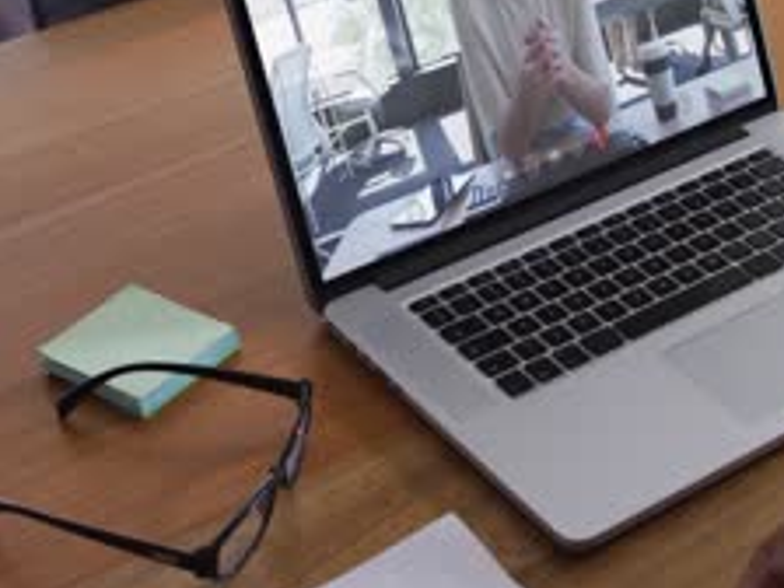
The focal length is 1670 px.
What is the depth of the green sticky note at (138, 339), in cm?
103.4
